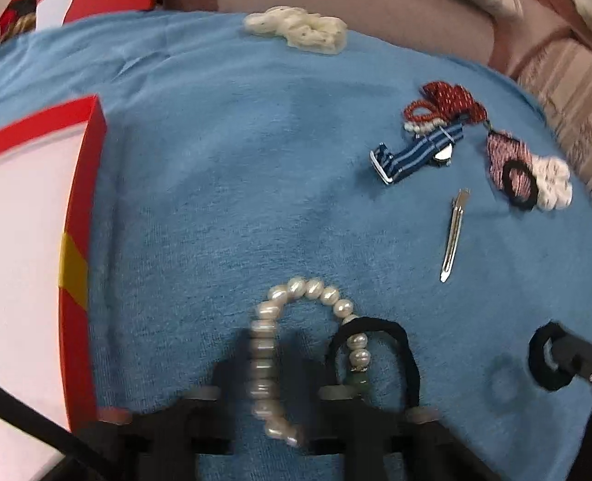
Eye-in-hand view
Q1. Is the point at (436, 181) more than 20 inches from where the picture was taken?
A1. No

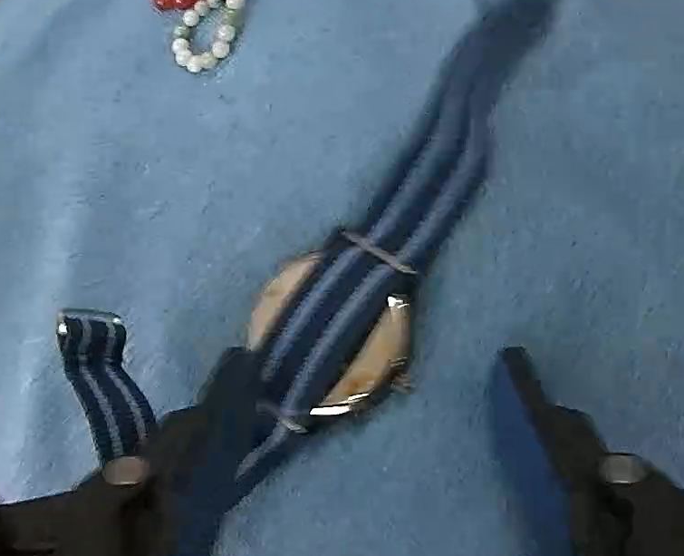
Q2. Is the point at (282, 427) more than 6 inches from where the picture was taken?
A2. No

